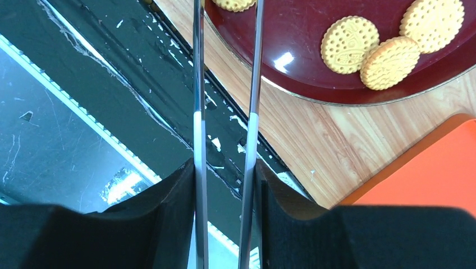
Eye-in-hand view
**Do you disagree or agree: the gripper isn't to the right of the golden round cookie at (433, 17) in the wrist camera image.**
Agree.

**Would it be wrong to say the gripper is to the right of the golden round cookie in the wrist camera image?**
Yes.

